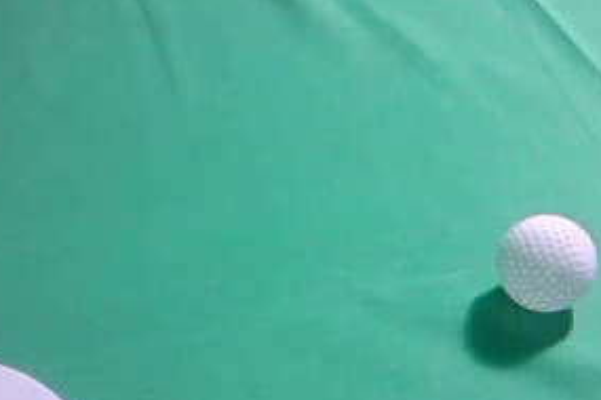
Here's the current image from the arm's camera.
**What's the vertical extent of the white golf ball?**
38 mm

